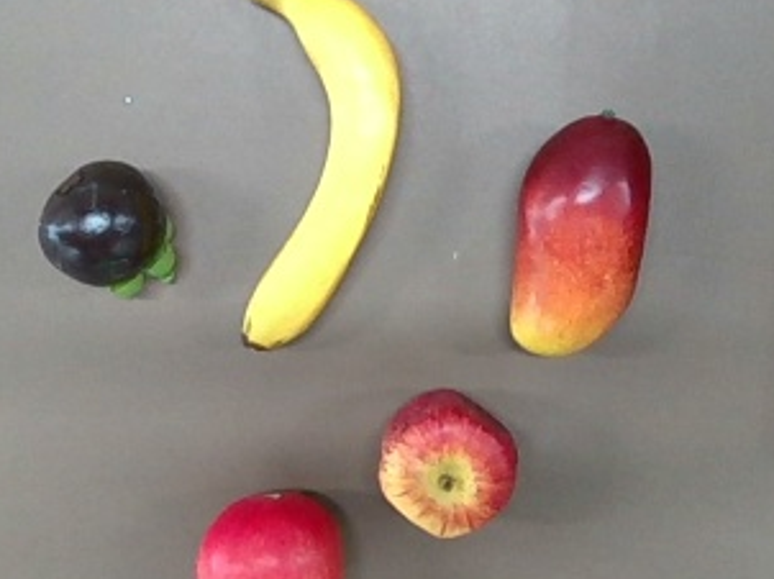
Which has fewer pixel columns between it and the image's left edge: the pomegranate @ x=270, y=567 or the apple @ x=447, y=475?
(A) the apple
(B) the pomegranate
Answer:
B
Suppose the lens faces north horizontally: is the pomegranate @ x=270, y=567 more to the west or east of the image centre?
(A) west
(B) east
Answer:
A
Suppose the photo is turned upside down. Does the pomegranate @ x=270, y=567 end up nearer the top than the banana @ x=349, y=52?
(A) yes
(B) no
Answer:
A
